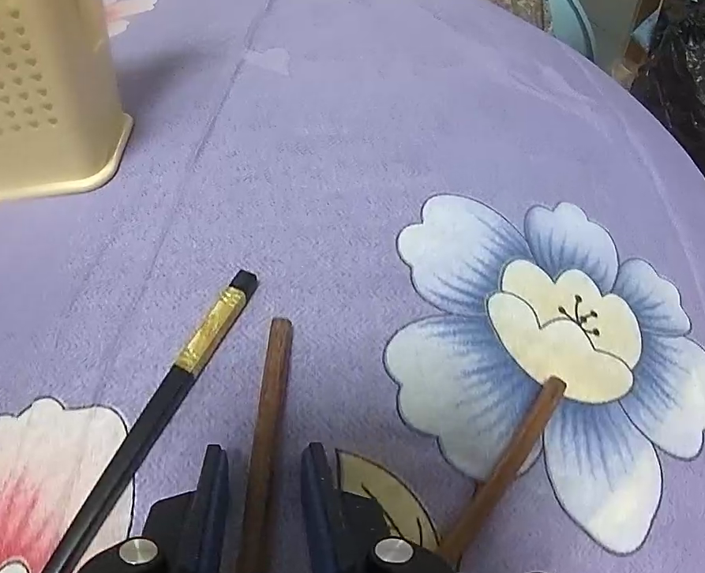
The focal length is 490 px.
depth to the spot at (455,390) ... 6 inches
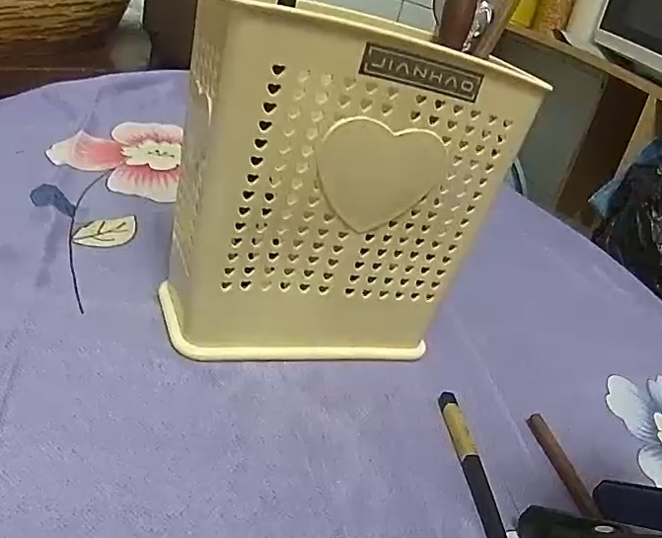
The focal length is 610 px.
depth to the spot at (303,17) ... 8 inches
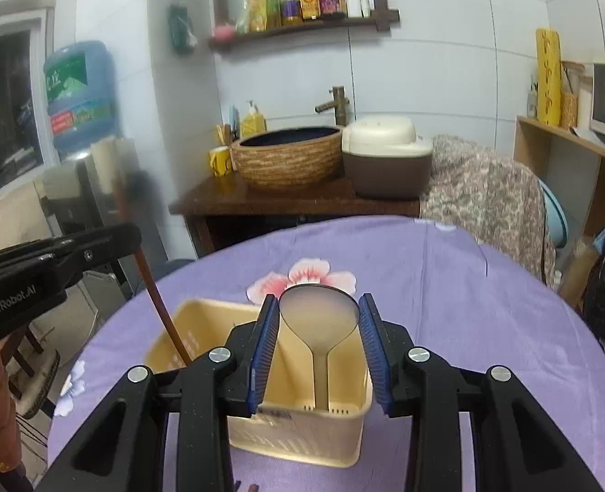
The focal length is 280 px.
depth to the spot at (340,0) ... 27 inches
